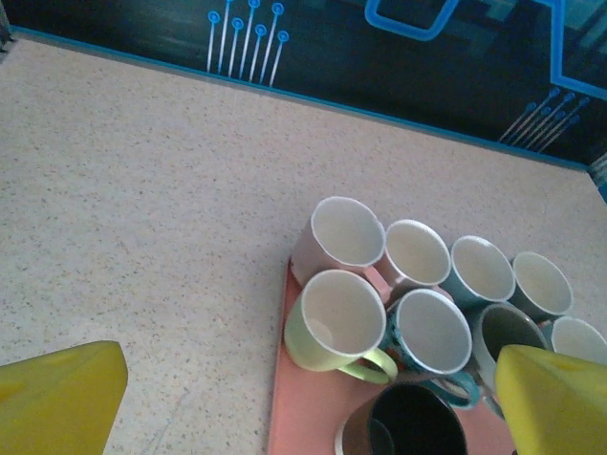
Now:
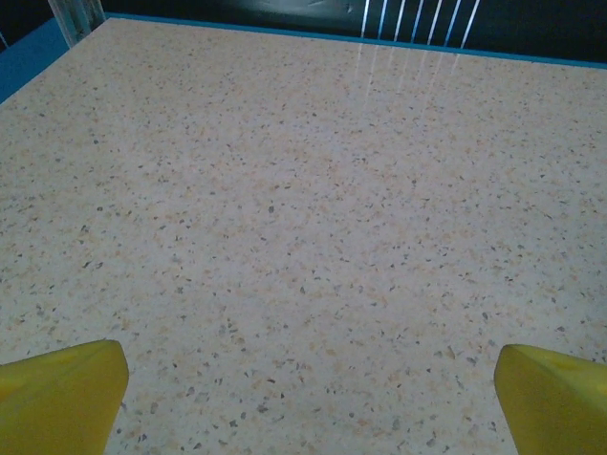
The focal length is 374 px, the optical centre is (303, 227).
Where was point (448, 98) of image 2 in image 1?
[246, 129]
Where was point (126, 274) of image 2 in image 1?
[70, 222]
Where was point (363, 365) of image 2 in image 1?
[176, 257]
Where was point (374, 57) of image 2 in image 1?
[210, 95]
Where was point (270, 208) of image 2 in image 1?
[140, 192]
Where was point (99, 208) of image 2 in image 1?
[49, 189]
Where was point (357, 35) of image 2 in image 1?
[205, 70]
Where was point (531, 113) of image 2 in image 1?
[288, 141]
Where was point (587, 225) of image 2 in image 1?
[288, 203]
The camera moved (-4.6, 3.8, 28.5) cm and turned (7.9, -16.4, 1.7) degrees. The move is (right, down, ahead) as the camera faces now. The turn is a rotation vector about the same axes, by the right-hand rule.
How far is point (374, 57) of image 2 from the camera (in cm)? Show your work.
Match in image 1: (210, 95)
Lens distortion: small
Without the rotation = (210, 95) rotated by (-7.9, 16.4, -1.7) degrees = (318, 155)
Disparity in y = 155 - 57 = 98 px
Pixels from centre = 155 - 227 = -72 px
Depth = (focal length * move down - pixels from centre * move ahead) / disparity = (374 * 3.8 - (-72) * 28.5) / 98 = (1421.2 - (-2052)) / 98 = 3473.2 / 98 = 35.4 cm
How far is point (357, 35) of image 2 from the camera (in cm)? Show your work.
Match in image 1: (205, 70)
Lens distortion: small
Without the rotation = (205, 70) rotated by (-7.9, 16.4, -1.7) degrees = (313, 133)
Disparity in y = 133 - 35 = 98 px
Pixels from centre = 133 - 227 = -94 px
Depth = (focal length * move down - pixels from centre * move ahead) / disparity = (374 * 3.8 - (-94) * 28.5) / 98 = (1421.2 - (-2679)) / 98 = 4100.2 / 98 = 41.8 cm
